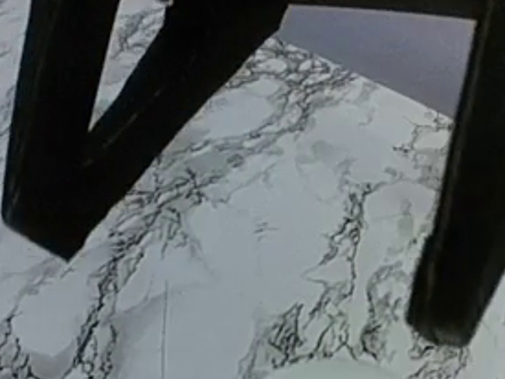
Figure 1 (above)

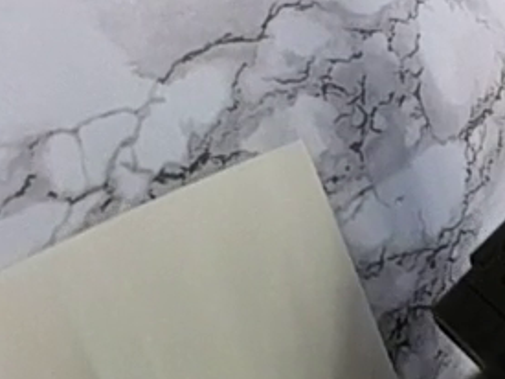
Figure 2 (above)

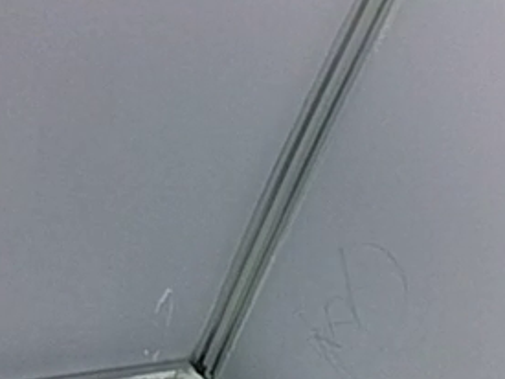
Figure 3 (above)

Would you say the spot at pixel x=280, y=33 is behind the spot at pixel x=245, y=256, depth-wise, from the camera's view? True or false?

false

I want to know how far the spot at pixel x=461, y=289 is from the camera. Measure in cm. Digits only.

60.9

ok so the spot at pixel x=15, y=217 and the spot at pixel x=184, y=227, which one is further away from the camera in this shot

spot at pixel x=184, y=227

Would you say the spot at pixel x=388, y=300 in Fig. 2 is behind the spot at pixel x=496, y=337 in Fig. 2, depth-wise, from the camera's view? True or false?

true

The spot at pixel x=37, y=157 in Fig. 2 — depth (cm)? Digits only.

11.0

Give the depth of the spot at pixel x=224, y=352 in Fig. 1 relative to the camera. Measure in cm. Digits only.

35.8

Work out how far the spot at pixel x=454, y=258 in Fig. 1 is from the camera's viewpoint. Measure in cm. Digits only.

6.5

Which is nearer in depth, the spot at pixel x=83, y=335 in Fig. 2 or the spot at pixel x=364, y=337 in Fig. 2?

spot at pixel x=83, y=335 in Fig. 2

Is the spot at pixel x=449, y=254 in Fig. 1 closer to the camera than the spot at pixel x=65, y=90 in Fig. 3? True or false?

true

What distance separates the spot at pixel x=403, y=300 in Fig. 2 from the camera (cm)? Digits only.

16.9

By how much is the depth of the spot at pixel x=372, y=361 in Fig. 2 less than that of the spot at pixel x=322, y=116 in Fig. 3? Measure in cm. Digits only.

58.0

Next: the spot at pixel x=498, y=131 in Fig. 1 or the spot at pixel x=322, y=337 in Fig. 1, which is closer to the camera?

spot at pixel x=498, y=131 in Fig. 1

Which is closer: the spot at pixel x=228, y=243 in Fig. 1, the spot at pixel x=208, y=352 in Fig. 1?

spot at pixel x=208, y=352 in Fig. 1

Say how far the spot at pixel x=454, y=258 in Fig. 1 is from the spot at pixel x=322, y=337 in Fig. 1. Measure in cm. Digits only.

32.5

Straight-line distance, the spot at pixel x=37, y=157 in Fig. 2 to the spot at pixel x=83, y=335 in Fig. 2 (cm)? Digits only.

3.3

